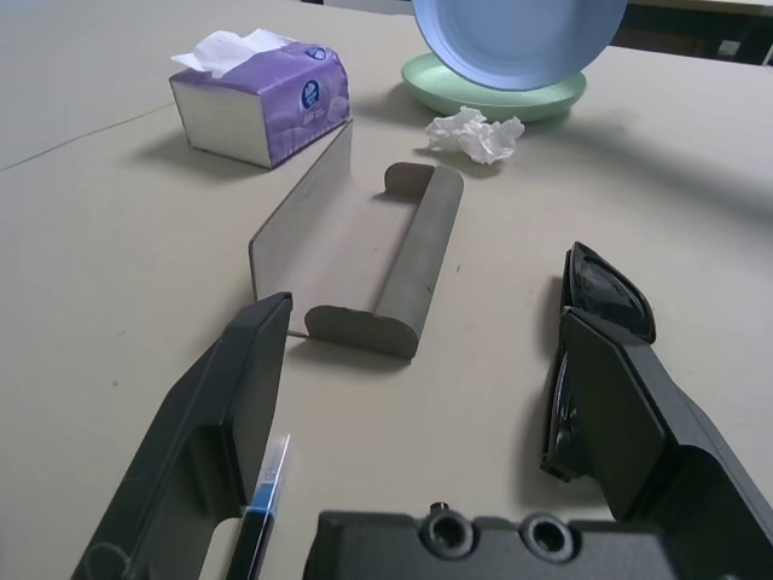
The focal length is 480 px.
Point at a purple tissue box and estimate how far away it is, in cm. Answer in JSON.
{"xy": [274, 103], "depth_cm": 36.3}
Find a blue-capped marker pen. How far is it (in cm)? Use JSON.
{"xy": [261, 512], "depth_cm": 17.7}
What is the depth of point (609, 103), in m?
0.506
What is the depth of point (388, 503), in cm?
18.8
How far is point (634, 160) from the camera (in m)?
0.412
